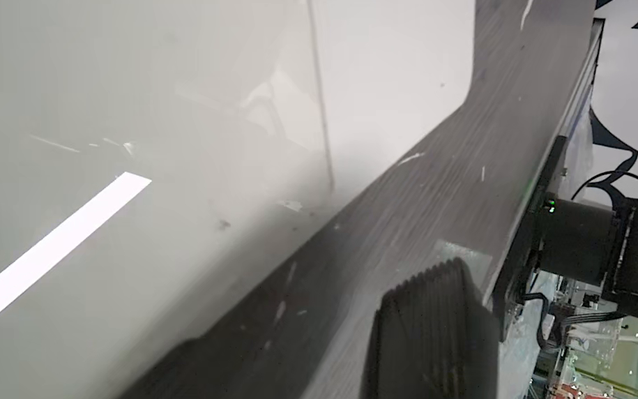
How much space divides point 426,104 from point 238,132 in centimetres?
7.6

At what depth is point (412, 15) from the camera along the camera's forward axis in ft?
0.40

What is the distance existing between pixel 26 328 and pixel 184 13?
0.138ft

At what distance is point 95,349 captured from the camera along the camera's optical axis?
69 millimetres

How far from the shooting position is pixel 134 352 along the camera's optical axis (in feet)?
0.25

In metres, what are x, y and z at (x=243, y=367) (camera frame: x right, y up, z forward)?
(-0.015, -0.034, 0.104)

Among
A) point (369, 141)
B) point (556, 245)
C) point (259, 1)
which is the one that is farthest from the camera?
point (556, 245)

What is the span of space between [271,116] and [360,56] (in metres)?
0.03

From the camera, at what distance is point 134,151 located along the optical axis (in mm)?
68

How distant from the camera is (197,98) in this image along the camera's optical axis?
0.244ft

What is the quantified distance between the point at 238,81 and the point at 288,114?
14mm

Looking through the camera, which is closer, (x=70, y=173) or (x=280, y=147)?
(x=70, y=173)

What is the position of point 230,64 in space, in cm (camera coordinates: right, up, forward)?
(-1.2, 1.9, 7.8)

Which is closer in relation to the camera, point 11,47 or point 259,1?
point 11,47

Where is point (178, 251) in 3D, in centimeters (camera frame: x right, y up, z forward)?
(-2.1, -0.8, 7.8)

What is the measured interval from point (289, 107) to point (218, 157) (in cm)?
1.8

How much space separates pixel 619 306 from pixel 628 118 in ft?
1.21

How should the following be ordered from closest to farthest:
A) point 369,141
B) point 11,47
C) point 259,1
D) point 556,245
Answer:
point 11,47 → point 259,1 → point 369,141 → point 556,245

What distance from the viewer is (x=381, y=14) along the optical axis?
4.35 inches

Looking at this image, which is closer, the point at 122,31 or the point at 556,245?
the point at 122,31

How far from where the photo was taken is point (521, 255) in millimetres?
348

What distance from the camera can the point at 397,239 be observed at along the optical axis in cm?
15.8

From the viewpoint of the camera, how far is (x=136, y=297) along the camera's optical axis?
2.87 inches
